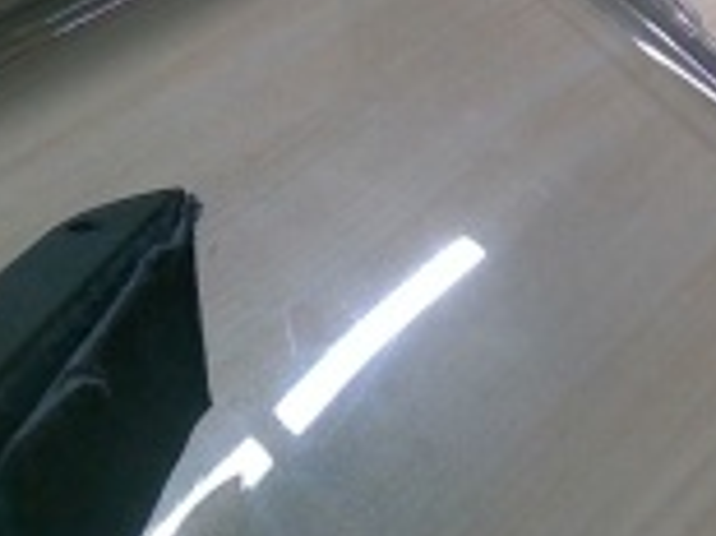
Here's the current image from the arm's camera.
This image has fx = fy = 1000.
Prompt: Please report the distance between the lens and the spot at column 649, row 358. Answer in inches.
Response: 6.0

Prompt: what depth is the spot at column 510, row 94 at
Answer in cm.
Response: 17.5

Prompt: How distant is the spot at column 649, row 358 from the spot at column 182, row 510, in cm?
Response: 7.1

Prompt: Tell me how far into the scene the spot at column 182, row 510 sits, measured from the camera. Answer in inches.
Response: 5.5

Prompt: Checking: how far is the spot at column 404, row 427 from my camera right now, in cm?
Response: 14.6

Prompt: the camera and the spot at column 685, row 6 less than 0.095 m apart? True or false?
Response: false

